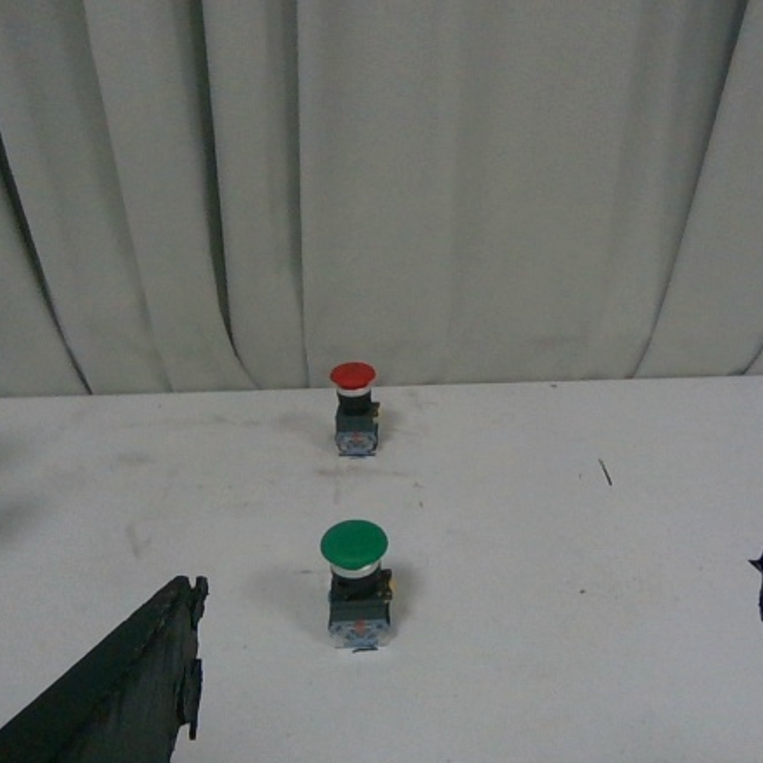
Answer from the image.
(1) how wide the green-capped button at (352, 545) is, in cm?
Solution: roughly 3.7 cm
